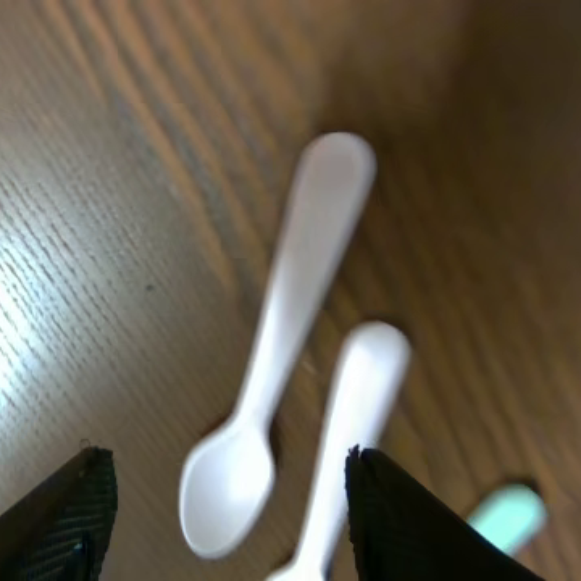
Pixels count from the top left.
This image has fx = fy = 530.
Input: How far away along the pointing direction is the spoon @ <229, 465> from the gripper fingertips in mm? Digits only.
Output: 81
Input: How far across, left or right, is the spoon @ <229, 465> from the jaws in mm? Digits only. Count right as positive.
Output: 3
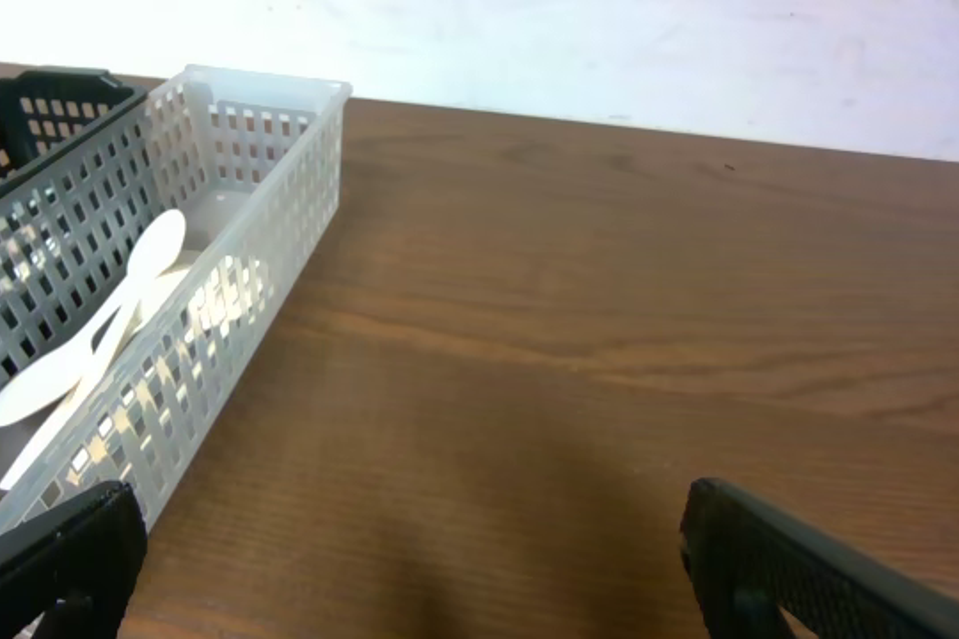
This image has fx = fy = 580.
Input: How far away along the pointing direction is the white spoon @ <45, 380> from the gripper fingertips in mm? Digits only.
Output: 171
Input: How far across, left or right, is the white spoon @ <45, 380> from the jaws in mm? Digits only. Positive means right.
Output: -177
